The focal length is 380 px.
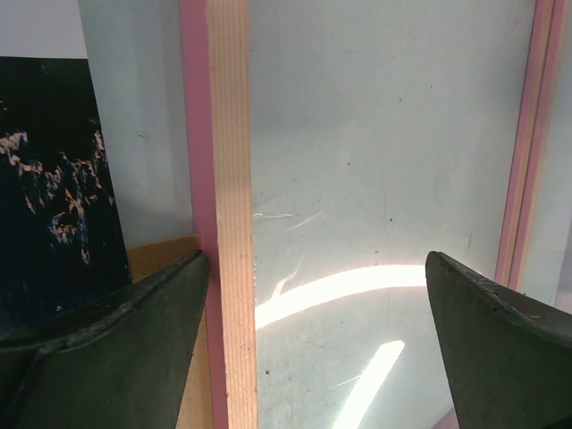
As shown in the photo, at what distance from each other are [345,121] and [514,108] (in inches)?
8.62

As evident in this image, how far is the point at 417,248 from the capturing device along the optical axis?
0.27 metres

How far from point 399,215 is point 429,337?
0.13 metres

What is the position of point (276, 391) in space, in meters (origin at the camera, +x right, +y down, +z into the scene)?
(-0.005, 0.096, 0.210)

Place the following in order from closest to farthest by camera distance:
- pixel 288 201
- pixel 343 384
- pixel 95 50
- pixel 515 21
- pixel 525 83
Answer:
1. pixel 95 50
2. pixel 288 201
3. pixel 343 384
4. pixel 515 21
5. pixel 525 83

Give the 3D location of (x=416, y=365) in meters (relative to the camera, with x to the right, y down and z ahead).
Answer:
(0.107, 0.125, 0.306)

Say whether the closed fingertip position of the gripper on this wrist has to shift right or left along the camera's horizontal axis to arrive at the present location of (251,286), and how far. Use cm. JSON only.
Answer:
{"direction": "left", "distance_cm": 2.8}

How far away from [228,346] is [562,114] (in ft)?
1.49

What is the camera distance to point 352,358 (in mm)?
248

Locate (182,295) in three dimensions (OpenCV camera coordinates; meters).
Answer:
(-0.031, 0.025, 0.120)

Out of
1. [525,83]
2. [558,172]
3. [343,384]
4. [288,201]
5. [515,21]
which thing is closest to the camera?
[288,201]

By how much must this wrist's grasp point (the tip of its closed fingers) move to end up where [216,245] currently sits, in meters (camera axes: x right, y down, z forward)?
(-0.039, -0.007, 0.001)

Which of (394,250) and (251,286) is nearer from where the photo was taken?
(251,286)

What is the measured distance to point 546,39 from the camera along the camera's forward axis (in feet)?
1.05

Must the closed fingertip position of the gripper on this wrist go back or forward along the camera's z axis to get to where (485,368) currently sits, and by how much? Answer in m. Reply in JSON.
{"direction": "back", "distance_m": 0.058}

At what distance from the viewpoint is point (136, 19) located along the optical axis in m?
0.13

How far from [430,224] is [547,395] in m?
0.22

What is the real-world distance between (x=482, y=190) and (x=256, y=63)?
0.24m

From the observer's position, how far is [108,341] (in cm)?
8.1

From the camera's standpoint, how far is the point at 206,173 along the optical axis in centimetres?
14.6

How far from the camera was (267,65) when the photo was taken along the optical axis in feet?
0.54

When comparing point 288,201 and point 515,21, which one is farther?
point 515,21

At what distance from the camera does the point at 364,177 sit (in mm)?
218

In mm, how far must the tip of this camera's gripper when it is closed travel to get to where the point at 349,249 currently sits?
78

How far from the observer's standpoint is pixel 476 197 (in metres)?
0.31

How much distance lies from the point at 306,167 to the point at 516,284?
0.32m
